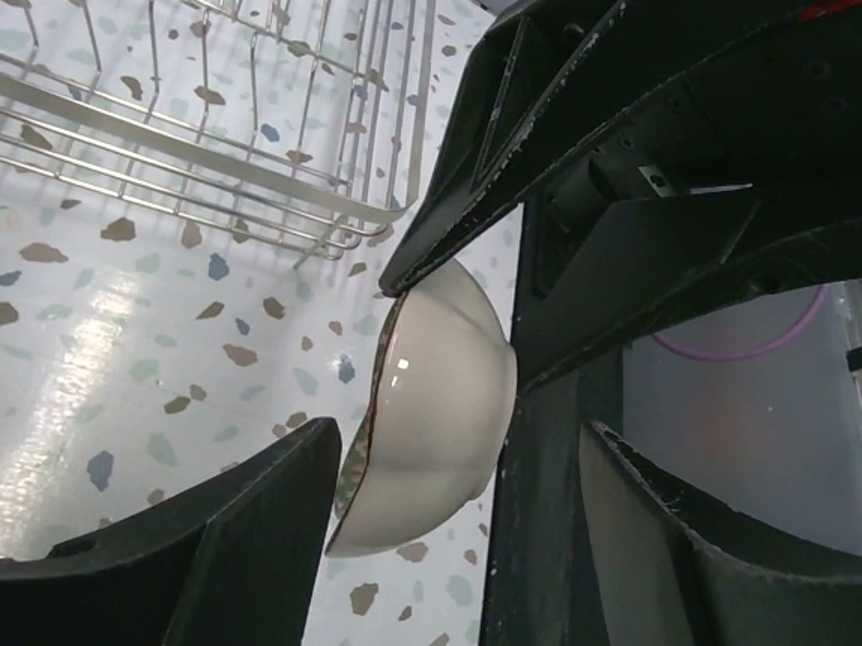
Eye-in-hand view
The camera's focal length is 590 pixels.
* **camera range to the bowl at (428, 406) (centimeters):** 14.4
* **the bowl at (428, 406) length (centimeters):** 7.8
